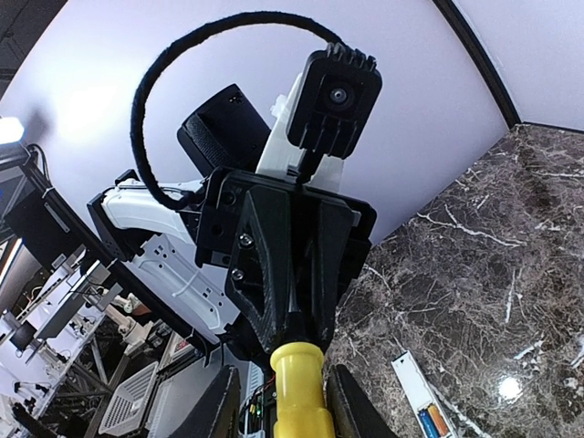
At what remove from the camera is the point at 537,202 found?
395 millimetres

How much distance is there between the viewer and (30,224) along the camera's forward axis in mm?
696

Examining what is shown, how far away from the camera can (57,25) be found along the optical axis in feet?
1.669

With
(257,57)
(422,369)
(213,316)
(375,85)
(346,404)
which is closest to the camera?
(346,404)

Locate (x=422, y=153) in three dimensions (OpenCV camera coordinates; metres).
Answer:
(0.315, -0.150, 0.653)

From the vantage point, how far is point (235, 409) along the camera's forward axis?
0.276ft

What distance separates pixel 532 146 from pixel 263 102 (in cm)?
57.0

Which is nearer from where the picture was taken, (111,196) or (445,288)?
(111,196)

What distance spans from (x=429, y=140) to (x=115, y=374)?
3929 mm

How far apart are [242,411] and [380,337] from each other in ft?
0.976

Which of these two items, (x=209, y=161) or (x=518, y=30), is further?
(x=518, y=30)

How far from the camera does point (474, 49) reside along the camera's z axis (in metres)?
0.562

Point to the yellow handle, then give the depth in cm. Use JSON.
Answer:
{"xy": [300, 382], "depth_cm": 8.7}

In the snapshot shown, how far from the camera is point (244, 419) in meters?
0.498

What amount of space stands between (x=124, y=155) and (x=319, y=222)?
620 millimetres

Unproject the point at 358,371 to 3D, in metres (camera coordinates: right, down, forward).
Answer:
(0.113, 0.230, 0.428)

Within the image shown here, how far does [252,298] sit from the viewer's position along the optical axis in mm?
148

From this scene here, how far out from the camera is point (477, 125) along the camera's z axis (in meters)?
0.638
